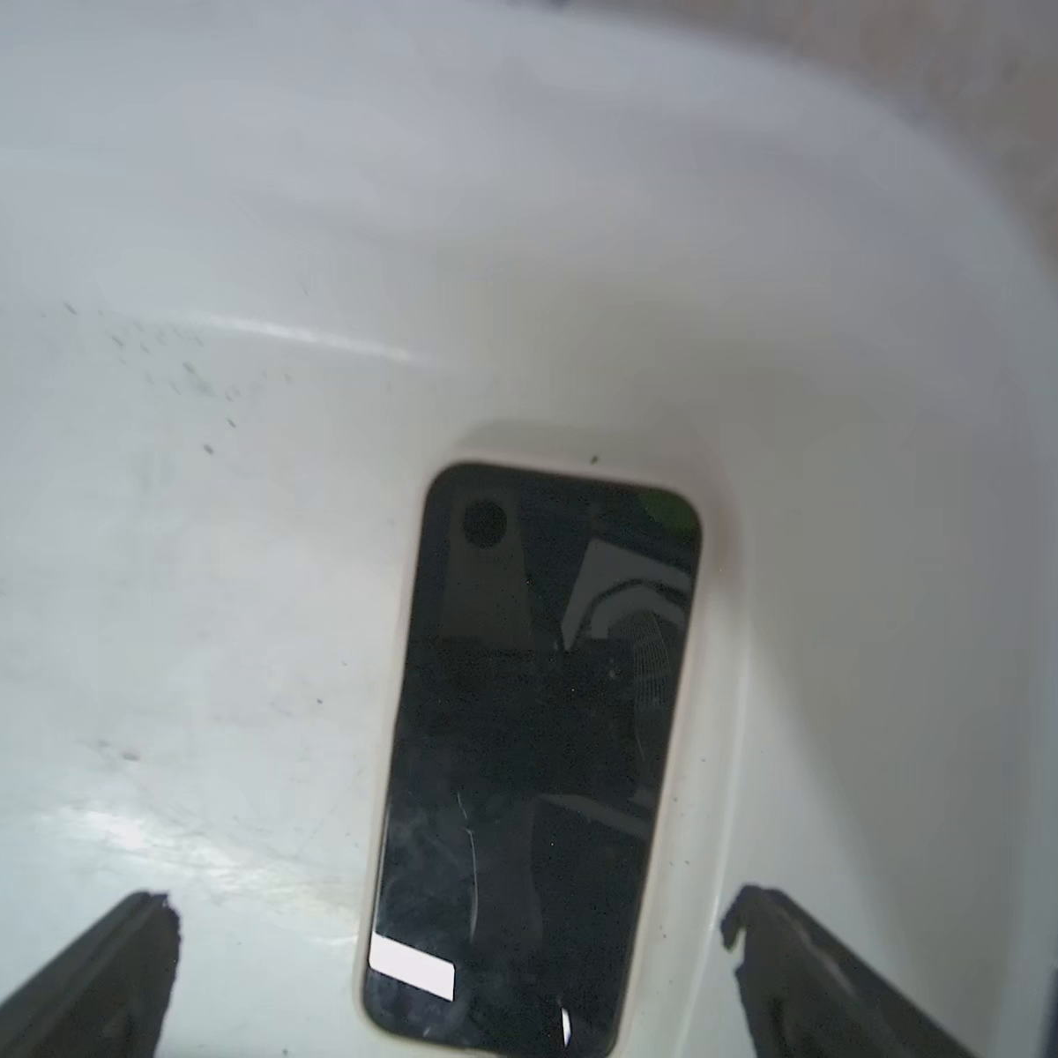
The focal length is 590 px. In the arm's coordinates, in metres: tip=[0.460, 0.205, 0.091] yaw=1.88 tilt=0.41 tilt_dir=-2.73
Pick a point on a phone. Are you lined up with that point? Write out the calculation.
Phone: pixel (533, 760)
Where the gripper would land: (468, 737)
Offset right in the picture ≈ 0.018 m
Offset up in the picture ≈ -0.006 m
Picture right, in the arm's axes = (cos(yaw), sin(yaw)) = (cos(1.88), sin(1.88)) = (-0.304, 0.953)
Picture up, in the arm's axes = (-sin(yaw), cos(yaw)) = (-0.953, -0.304)
Move = offset right · picture right + offset up · picture up = 0.018 · (-0.304, 0.953) + (-0.006) · (-0.953, -0.304) = (0.000, 0.019) m
New position = tip + move = (0.460, 0.205) + (0.000, 0.019) = (0.460, 0.224) m
Distance to move = √(0.000² + 0.019²) = 0.019 m
Lined up (within 0.02 m)? 0.019 < 0.02, so yes
